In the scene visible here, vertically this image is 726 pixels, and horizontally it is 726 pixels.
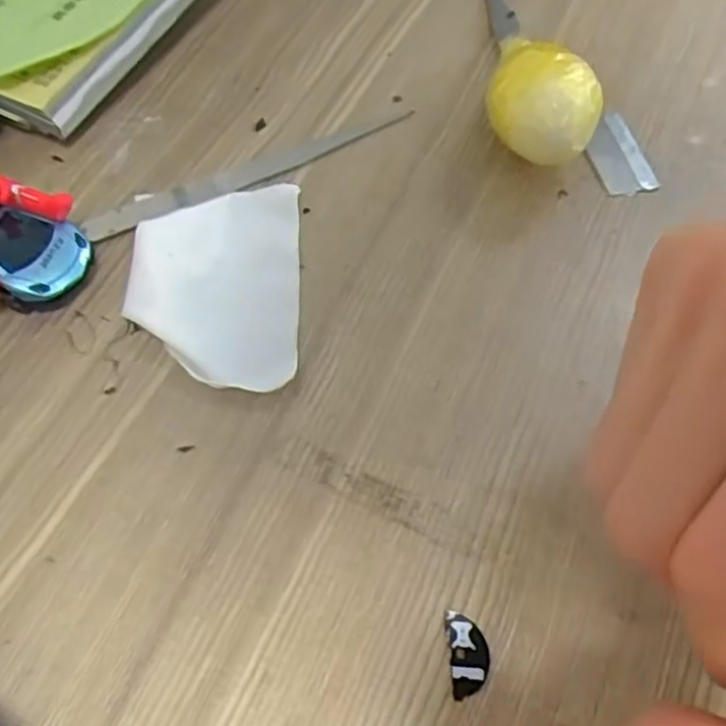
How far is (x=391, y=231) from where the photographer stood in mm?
247

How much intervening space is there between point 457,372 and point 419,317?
0.02 m

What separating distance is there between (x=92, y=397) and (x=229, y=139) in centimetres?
11.3

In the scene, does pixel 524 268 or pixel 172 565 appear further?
pixel 524 268

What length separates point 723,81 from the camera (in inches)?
11.07

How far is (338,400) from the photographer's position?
0.693 ft

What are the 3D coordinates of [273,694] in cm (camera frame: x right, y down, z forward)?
(-2.2, 8.0, 17.1)

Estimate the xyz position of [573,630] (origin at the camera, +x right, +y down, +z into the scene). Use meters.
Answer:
(0.053, 0.067, 0.179)

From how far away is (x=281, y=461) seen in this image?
202 millimetres

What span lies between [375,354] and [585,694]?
0.11 meters

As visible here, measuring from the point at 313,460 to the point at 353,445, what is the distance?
0.039 feet

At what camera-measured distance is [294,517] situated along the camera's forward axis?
0.634 ft

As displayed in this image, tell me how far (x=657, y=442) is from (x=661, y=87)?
0.20m

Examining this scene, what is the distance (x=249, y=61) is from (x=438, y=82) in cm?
7.8

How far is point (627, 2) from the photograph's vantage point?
307mm

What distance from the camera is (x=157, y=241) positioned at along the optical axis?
23.4 centimetres

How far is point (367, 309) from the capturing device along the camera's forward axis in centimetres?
22.9

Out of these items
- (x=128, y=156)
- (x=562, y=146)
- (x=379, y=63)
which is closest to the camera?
(x=562, y=146)

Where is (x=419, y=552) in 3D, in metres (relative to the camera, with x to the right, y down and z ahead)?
(0.015, 0.050, 0.189)

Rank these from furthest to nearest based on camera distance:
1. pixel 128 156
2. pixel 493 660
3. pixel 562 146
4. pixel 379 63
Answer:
pixel 379 63, pixel 128 156, pixel 562 146, pixel 493 660

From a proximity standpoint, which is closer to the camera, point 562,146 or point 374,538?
point 374,538

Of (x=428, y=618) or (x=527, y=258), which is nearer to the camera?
(x=428, y=618)

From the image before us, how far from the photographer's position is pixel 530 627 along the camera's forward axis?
0.18 metres
